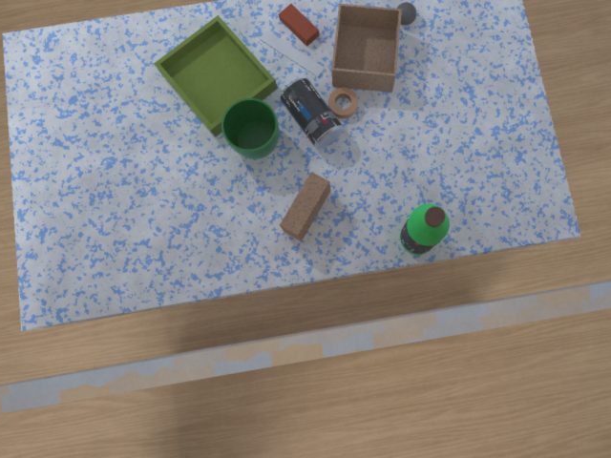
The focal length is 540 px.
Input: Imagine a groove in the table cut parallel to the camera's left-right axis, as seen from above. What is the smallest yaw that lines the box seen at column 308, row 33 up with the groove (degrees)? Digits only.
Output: 47
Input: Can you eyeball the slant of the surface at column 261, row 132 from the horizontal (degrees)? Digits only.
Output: 0
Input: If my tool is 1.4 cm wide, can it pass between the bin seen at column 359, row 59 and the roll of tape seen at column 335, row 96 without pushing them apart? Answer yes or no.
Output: no
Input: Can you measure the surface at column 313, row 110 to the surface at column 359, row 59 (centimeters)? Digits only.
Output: 16.9
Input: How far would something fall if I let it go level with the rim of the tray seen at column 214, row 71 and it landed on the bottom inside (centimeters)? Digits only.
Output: 3.1
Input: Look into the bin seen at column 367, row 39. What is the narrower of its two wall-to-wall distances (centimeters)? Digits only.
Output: 11.0
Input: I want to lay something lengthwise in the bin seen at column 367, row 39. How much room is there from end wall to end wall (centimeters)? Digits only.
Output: 12.7
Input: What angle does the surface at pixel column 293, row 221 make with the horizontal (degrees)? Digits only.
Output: 0
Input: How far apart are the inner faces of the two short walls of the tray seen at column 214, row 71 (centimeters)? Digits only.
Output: 15.9
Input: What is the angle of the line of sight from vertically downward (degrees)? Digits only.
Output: 11
